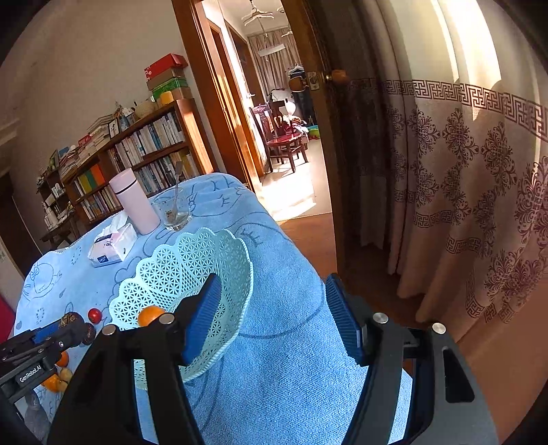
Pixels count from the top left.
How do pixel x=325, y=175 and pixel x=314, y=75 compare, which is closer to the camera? pixel x=314, y=75
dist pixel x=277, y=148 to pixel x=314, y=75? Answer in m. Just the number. 2.5
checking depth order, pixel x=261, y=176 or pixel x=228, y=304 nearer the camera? pixel x=228, y=304
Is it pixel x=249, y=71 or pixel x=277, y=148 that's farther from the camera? pixel x=249, y=71
